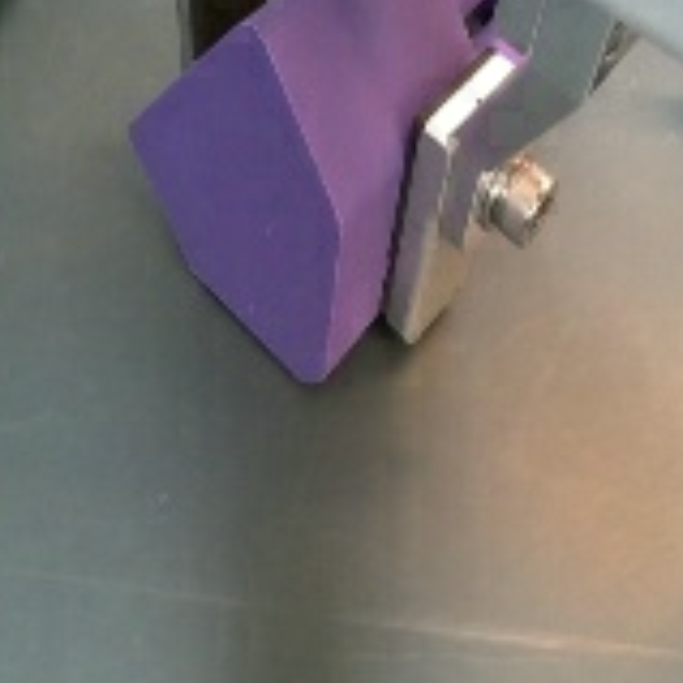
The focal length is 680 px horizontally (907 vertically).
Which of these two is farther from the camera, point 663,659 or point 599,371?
point 599,371

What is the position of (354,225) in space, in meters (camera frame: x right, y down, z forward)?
(0.002, -0.015, 0.116)

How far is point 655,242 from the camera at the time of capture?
163 millimetres

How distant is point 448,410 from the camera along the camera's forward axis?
137 millimetres

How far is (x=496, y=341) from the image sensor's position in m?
0.15

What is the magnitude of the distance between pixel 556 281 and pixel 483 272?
0.053 feet

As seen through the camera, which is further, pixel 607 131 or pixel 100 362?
pixel 607 131

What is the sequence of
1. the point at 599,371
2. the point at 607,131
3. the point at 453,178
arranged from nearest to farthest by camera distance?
1. the point at 453,178
2. the point at 599,371
3. the point at 607,131

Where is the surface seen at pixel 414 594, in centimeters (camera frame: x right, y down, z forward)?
(1.2, 3.3, 12.0)

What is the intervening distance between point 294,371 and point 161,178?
44 millimetres

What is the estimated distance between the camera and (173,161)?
136 millimetres

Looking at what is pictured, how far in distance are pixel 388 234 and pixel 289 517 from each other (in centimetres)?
4.4

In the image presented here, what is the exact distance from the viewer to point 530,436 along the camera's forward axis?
13.6 centimetres

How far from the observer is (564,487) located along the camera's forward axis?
13.2cm

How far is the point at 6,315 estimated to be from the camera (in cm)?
13.6

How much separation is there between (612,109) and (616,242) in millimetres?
37

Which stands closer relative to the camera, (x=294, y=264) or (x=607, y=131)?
(x=294, y=264)

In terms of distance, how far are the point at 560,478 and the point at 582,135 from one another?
7.7 cm

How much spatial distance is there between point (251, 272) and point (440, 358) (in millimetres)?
41

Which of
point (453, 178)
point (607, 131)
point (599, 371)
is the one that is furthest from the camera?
point (607, 131)

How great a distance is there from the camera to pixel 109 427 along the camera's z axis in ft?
0.42

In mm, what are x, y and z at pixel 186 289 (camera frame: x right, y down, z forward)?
(-34, -8, 144)

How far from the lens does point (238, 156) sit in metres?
0.12
